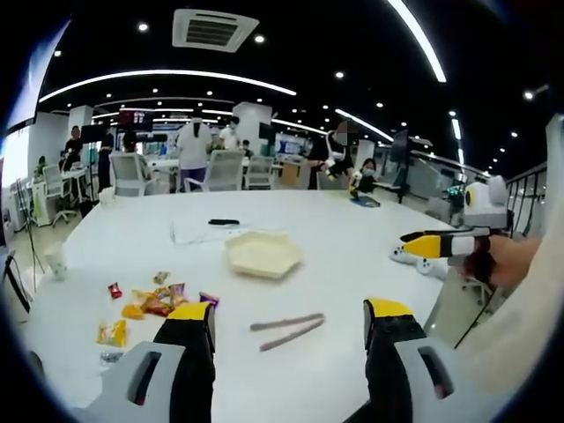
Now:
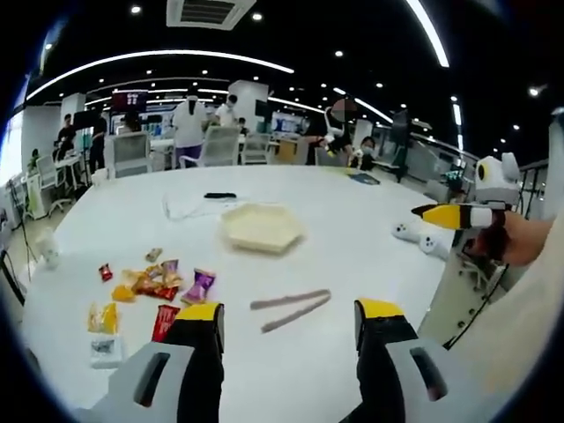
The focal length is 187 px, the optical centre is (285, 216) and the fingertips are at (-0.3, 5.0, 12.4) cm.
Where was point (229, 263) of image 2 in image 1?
[232, 287]
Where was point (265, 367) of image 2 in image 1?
[262, 382]
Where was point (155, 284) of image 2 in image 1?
[163, 304]
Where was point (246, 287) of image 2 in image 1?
[247, 311]
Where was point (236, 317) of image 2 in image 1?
[237, 337]
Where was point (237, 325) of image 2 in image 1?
[238, 344]
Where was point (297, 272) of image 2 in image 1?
[295, 297]
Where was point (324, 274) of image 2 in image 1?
[320, 298]
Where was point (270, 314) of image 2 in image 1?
[269, 335]
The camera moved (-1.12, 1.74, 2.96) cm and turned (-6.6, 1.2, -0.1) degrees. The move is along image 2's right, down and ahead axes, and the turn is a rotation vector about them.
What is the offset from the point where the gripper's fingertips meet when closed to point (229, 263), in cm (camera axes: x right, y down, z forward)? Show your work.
In image 1: (232, 287)
Lens distortion: small
Without the rotation = (232, 287) rotated by (6.6, -1.2, 0.1) degrees = (230, 264)
Shift in x = 230 - 229 = 1 px, too small to triangulate
Estimated depth ~ 36.0 cm
Right of the camera ~ -11.4 cm
Down from the camera ~ 9.5 cm
Offset = (right, down, depth) - fingertips = (-11.4, 9.5, 36.0) - (-0.3, 5.0, 12.4) = (-11.1, 4.5, 23.6) cm
Between the fingers? no
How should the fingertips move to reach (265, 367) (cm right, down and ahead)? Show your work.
In image 1: (262, 382)
Lens distortion: too large to triangulate
Estimated depth ~ 18.3 cm
Right of the camera ~ -2.6 cm
Down from the camera ~ 19.8 cm
Offset = (right, down, depth) - fingertips = (-2.6, 19.8, 18.3) - (-0.3, 5.0, 12.4) = (-2.3, 14.8, 5.9) cm
Between the fingers? no
